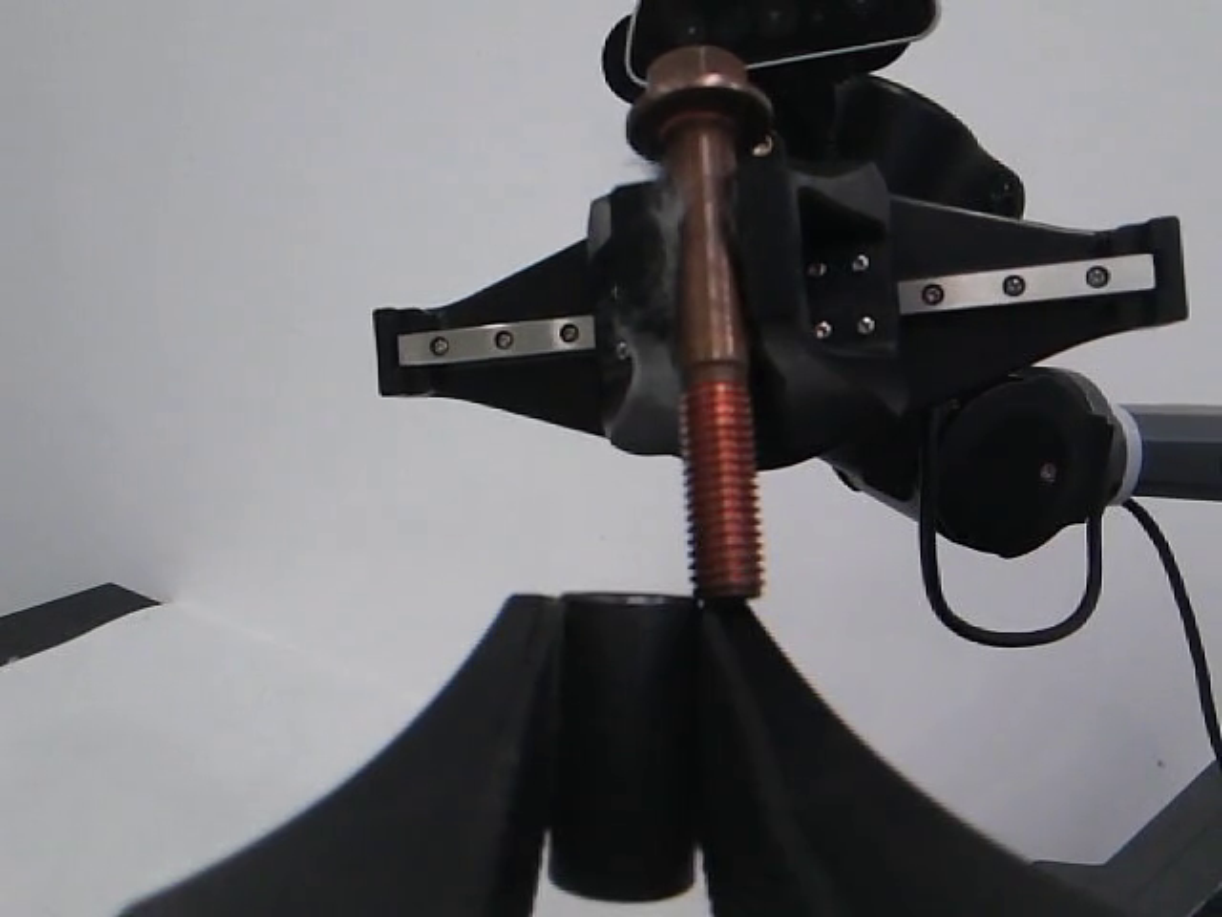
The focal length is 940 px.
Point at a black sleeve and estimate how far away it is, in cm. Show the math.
Position in the image: (625, 734)
Endpoints: (557, 746), (695, 749)
Size in pixels = √((695 - 557)² + (749 - 746)²) = 138 px
True size ≈ 1.5 cm
Distance = focal length × true size / size in pixels = 940 × 1.5 / 138 = 10.2 cm
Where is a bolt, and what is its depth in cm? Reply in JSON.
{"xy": [711, 383], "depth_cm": 12.2}
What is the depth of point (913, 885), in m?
0.062
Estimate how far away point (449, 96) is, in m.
0.692
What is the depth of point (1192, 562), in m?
0.600
